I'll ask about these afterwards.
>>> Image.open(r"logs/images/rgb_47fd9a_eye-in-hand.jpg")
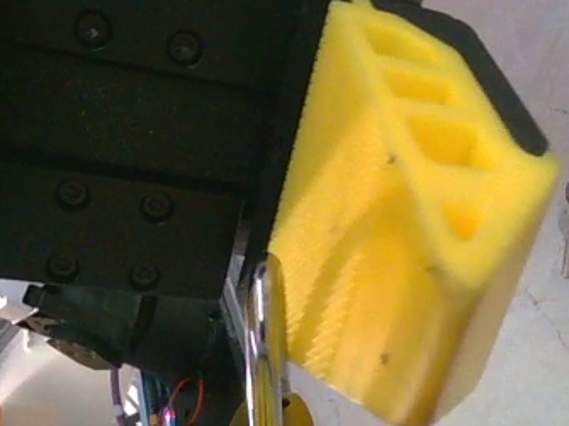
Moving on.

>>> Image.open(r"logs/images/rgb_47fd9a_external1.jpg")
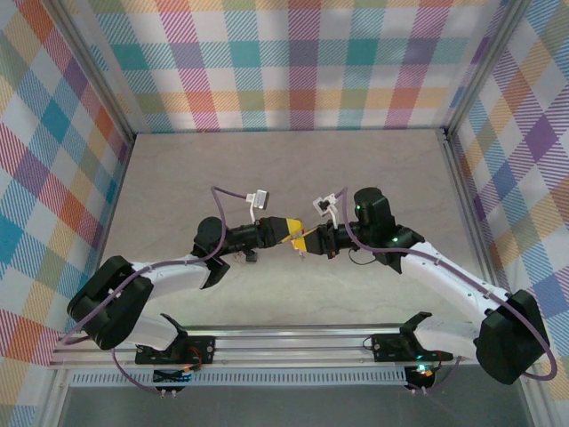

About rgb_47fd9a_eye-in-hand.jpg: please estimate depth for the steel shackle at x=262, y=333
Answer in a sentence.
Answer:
Measured from the camera, the steel shackle at x=262, y=333 is 7.8 centimeters away.
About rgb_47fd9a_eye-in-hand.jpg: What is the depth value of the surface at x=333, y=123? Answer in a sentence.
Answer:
The camera sees the surface at x=333, y=123 at a depth of 9.6 centimeters.
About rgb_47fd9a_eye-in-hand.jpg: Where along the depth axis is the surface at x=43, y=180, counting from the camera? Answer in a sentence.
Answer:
The depth of the surface at x=43, y=180 is 12.1 centimeters.
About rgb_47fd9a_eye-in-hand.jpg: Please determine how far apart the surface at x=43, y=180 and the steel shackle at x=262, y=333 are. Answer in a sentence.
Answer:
From the surface at x=43, y=180 to the steel shackle at x=262, y=333 it is 6.2 centimeters.
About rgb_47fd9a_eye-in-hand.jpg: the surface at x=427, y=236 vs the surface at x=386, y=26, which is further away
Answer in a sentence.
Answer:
In terms of distance to the camera, between the surface at x=427, y=236 and the surface at x=386, y=26 the larger belongs to the surface at x=386, y=26.
